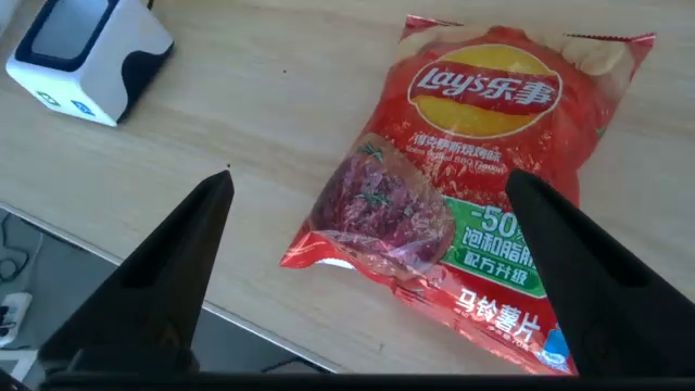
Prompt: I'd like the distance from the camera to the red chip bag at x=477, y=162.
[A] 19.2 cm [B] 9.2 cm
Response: [A] 19.2 cm

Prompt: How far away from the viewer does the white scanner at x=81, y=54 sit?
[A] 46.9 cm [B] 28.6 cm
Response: [B] 28.6 cm

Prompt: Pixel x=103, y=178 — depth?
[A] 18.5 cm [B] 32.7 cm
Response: [B] 32.7 cm

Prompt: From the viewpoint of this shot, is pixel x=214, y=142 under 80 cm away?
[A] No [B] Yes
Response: [B] Yes

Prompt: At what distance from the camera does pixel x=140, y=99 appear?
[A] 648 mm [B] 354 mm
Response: [B] 354 mm

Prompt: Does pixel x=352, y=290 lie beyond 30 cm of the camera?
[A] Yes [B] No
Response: [B] No

